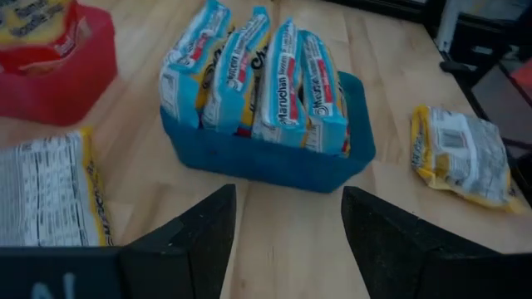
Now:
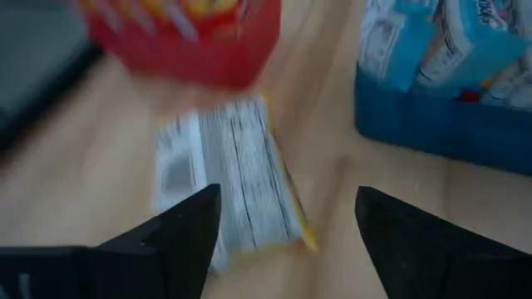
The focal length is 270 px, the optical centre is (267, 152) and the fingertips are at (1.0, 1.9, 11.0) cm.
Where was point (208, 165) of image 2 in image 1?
out of view
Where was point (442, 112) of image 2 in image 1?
[230, 144]
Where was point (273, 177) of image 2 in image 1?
[76, 206]
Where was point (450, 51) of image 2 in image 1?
[213, 100]
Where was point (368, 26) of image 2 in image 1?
[161, 78]
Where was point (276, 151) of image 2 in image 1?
[86, 181]
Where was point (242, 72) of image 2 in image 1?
[64, 107]
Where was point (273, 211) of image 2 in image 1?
[71, 243]
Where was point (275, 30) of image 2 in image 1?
[111, 68]
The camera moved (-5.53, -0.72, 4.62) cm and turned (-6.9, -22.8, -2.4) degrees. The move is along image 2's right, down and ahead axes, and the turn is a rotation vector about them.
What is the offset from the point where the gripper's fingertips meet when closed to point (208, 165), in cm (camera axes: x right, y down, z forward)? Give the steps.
In image 1: out of view, so can't triangulate
Depth: about 19.6 cm
Right of the camera = (x - centre x) * depth / focal length = (208 - 267) * 19.6 / 270 = -4.3 cm
Down from the camera = (y - centre y) * depth / focal length = (165 - 152) * 19.6 / 270 = 0.9 cm
Offset = (right, down, depth) - fingertips = (-4.3, 0.9, 19.6) - (1.0, 1.9, 11.0) = (-5.3, -1.0, 8.6) cm
Between the fingers? no
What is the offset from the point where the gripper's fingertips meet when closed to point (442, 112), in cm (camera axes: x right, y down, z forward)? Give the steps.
In image 1: (230, 144)
Lens distortion: small
Corrected for the turn = (230, 144) rotated by (6.9, 22.8, 2.4) degrees = (341, 111)
Disparity in x = 341 - 442 = -101 px
Pixels from centre = 341 - 267 = 74 px
Depth = (focal length * move right - pixels from centre * move ahead) / disparity = (270 * (-5.53) - 74 * 4.62) / (-101) = (-1493.1 - 341.88) / (-101) = -1834.98 / (-101) = 18.2 cm
Right of the camera: about 12.0 cm
Down from the camera: about -2.7 cm
Offset = (right, down, depth) - fingertips = (12.0, -2.7, 18.2) - (1.0, 1.9, 11.0) = (11.0, -4.6, 7.2) cm
Between the fingers? no
